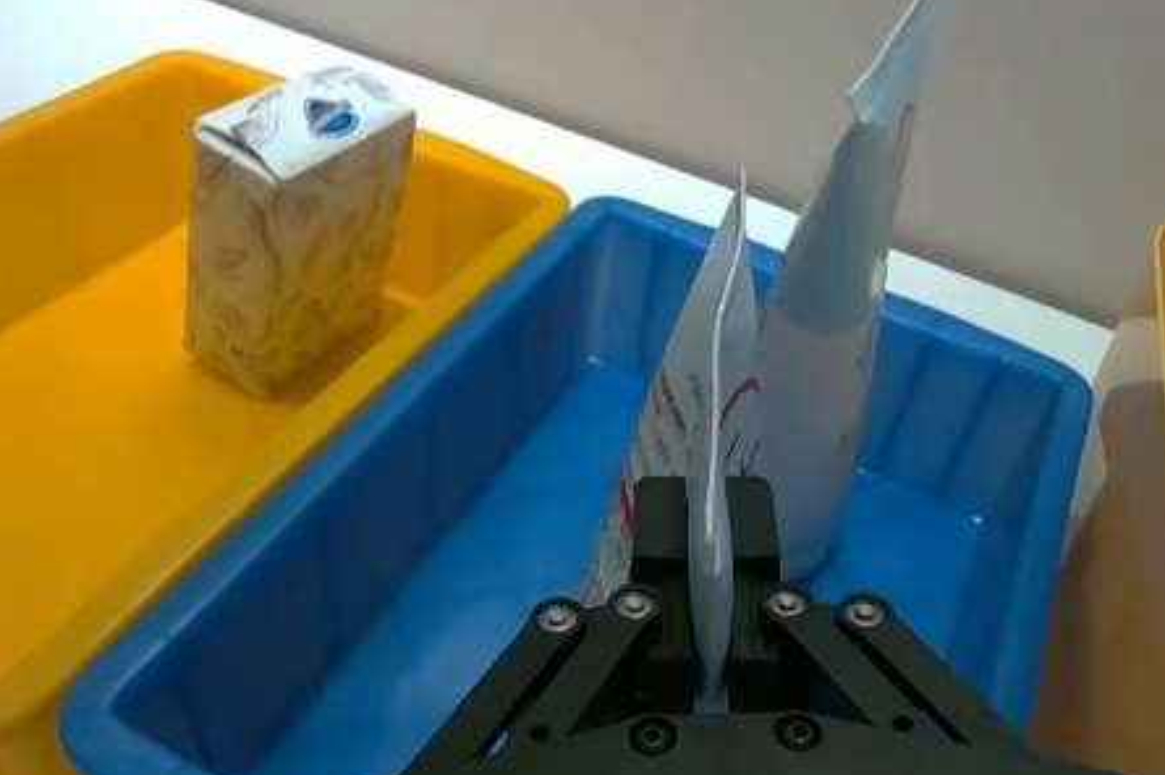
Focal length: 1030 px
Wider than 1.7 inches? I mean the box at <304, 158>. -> yes
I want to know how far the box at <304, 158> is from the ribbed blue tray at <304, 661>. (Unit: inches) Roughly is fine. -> It's about 5 inches.
